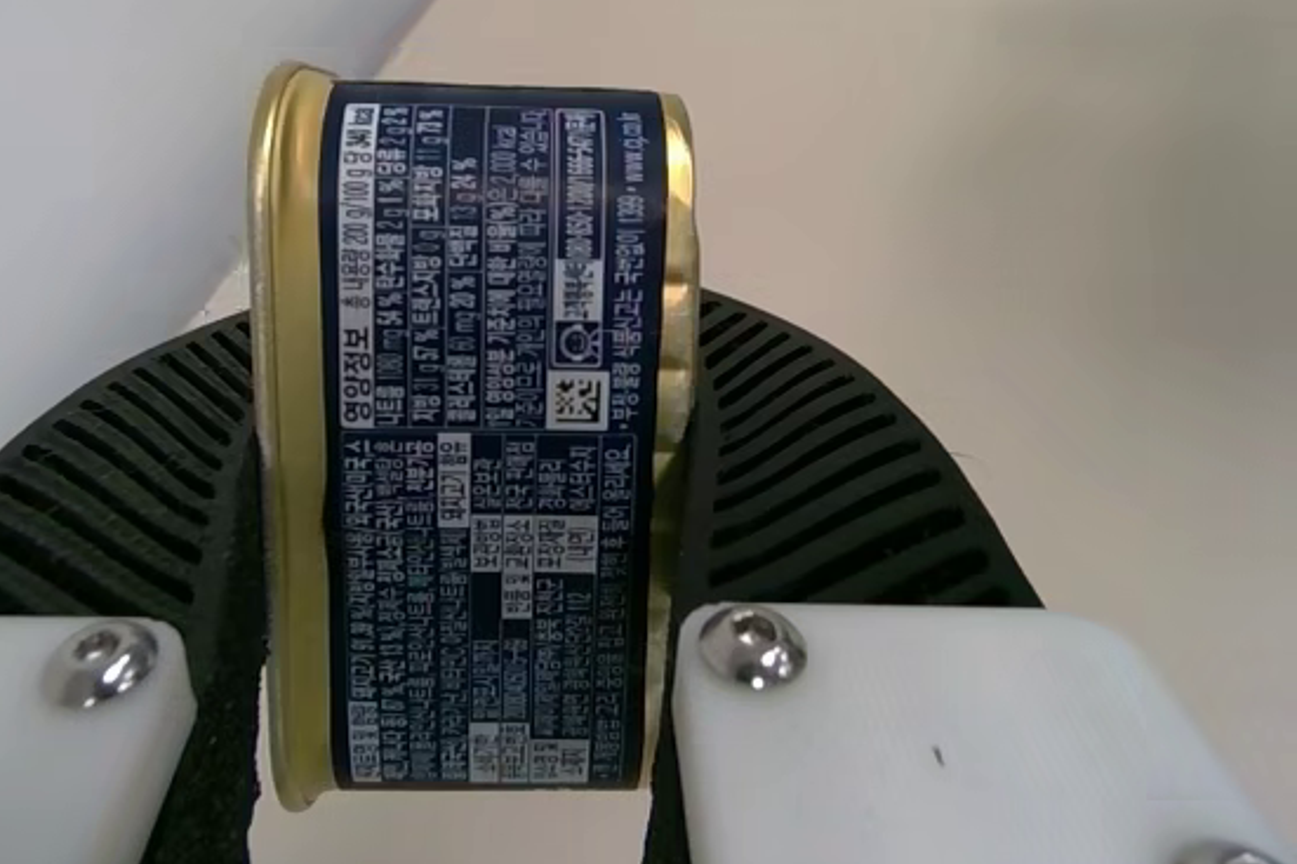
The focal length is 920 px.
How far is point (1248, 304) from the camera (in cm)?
29.9
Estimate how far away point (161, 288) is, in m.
0.521
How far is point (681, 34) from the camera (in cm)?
47.1
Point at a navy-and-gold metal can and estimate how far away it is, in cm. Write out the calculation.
Location: (479, 286)
Endpoints: (470, 88), (487, 787)
Size in pixels = √((487 − 470)² + (787 − 88)²) = 699 px
Real size ≈ 8.1 cm
Depth = focal length × real size / size in pixels = 920 × 8.1 / 699 = 10.7 cm
